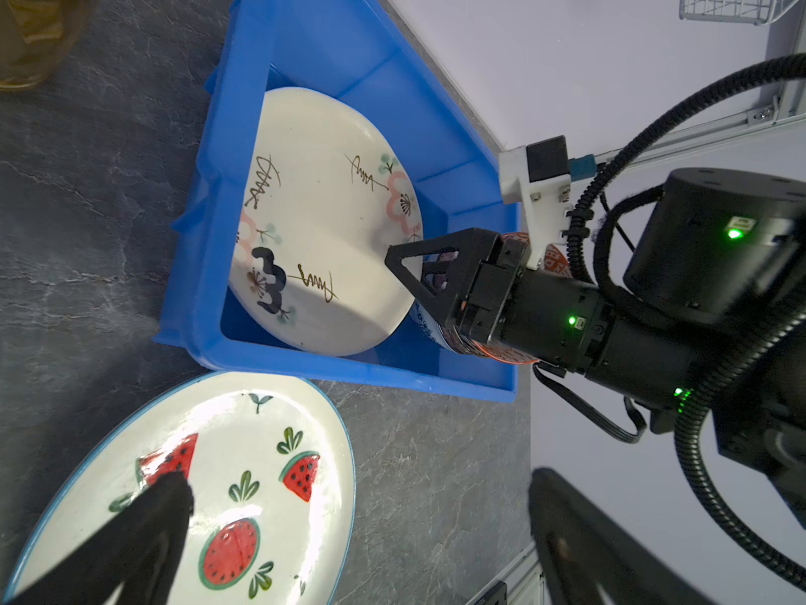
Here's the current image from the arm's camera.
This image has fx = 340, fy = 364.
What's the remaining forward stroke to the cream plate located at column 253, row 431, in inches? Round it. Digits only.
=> 4
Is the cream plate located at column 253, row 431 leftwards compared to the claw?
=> yes
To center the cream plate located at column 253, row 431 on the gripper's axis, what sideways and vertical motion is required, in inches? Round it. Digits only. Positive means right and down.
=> (-3, 4)
